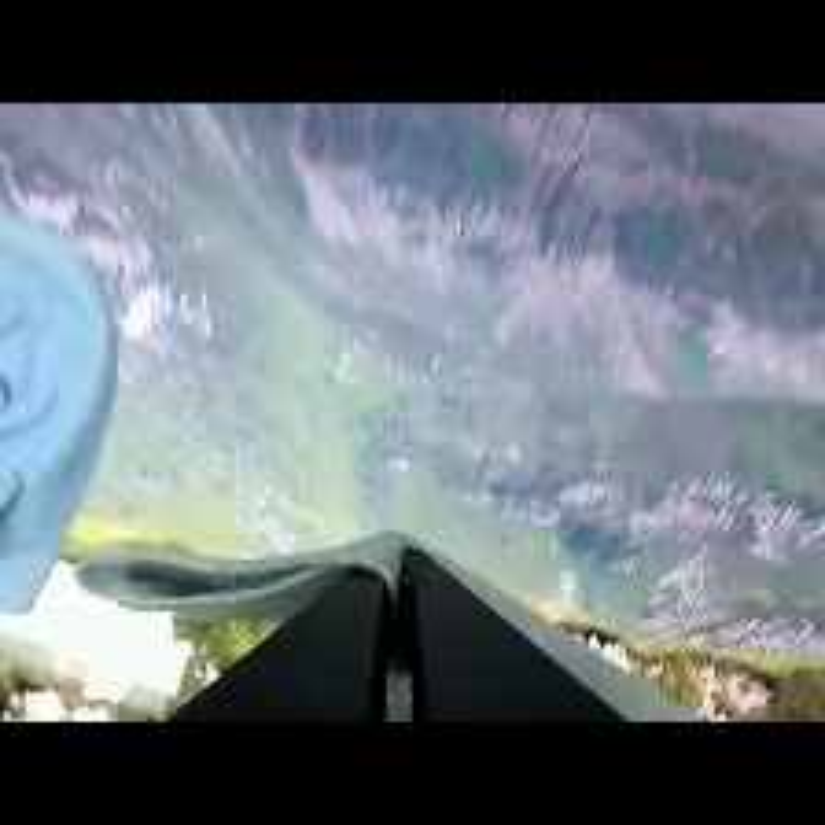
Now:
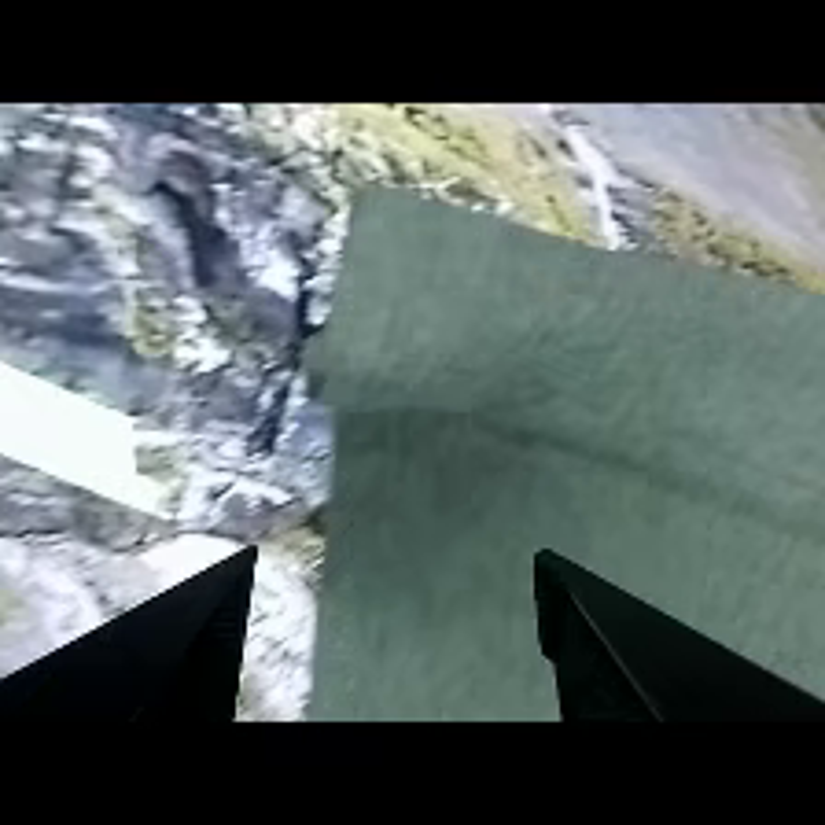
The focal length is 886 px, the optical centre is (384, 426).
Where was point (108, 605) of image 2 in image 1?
[235, 354]
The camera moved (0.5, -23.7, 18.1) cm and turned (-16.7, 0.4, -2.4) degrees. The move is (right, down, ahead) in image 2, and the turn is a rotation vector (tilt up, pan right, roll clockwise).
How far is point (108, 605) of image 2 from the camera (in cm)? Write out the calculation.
Same point in image 1: (235, 354)
Lens distortion: small
Without the rotation = (235, 354) rotated by (16.7, -0.4, 2.4) degrees = (227, 73)
Parallax in y = 73 - 605 = -532 px
Pixels from centre = 73 - 426 = -353 px
Depth = (focal length × move down - pixels from centre × move ahead) / parallax = (886 × (-23.7) - (-353) × 18.1) / (-532) = (-20998.2 - (-6389.3)) / (-532) = -14608.9 / (-532) = 27.5 cm
